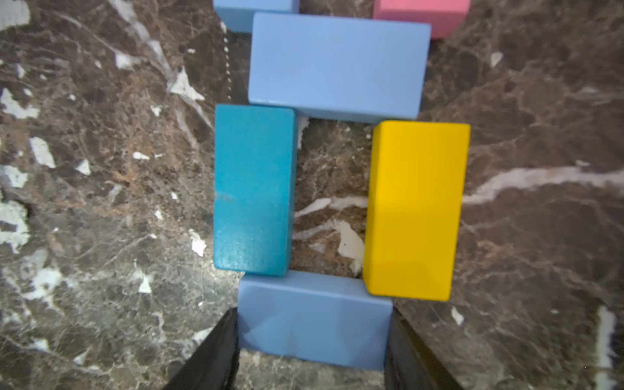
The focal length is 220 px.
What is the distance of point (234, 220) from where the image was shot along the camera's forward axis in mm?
85

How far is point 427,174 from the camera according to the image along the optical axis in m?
0.08

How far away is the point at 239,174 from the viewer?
0.08 metres

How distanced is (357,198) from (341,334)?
51 mm

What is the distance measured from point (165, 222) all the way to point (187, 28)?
3.18 inches

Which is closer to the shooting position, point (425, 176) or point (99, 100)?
point (425, 176)

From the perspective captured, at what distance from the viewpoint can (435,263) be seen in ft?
0.27

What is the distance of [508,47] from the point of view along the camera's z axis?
84mm

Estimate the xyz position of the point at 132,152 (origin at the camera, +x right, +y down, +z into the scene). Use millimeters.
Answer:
(-82, -19, 101)

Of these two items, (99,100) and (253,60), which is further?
(99,100)

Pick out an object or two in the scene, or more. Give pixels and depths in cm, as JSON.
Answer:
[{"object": "teal block", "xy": [253, 189], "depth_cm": 8.3}]

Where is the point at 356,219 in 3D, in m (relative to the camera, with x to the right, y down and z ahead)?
(0.021, 0.010, 0.096)

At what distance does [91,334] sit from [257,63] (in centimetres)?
15.1

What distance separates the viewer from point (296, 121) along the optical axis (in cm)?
8.5

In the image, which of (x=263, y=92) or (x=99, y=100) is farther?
(x=99, y=100)

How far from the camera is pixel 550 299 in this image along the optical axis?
9.4cm

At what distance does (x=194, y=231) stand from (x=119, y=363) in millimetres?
81

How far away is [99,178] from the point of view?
103 mm
